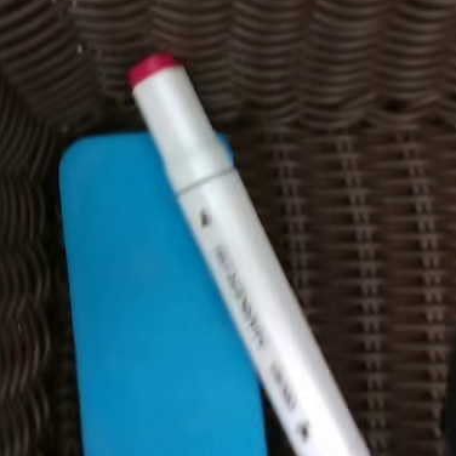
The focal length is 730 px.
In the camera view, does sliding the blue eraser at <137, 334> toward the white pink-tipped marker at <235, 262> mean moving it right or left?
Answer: Right
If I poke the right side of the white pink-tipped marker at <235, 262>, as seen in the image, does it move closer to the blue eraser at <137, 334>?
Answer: Yes
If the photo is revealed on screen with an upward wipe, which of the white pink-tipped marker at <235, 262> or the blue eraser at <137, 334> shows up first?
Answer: The blue eraser
